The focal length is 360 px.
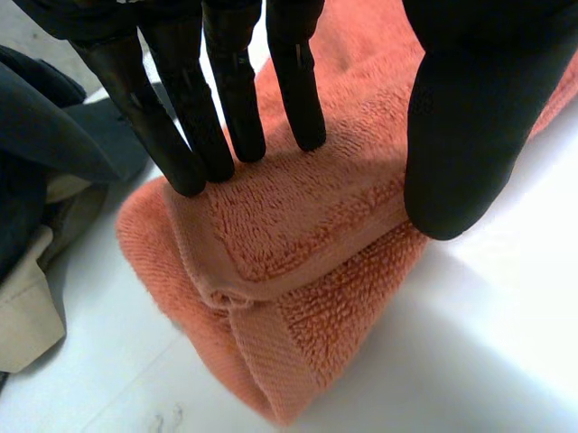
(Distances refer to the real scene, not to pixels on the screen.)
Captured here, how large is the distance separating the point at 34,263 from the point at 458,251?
0.231 meters

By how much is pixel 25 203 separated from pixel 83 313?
0.076 m

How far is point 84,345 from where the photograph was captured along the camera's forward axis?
0.638 ft

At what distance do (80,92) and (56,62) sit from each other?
22.2 centimetres

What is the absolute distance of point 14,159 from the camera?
0.207 meters

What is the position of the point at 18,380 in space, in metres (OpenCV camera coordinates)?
(-0.149, 0.088, 0.193)

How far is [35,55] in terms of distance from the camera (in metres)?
0.517

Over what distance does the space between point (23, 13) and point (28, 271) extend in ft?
1.586

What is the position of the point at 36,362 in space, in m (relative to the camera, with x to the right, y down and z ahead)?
(-0.142, 0.080, 0.197)

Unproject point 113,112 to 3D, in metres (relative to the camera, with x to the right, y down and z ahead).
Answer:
(-0.154, -0.094, 0.307)

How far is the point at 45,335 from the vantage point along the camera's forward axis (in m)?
0.195

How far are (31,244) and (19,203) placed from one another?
0.087 ft

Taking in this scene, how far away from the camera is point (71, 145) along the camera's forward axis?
0.204 meters

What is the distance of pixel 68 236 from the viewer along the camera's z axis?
0.252m

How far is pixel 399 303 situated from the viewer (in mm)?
148

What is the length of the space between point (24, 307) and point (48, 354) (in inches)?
1.22

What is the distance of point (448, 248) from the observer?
0.509 ft

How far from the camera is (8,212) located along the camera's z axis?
20.1cm
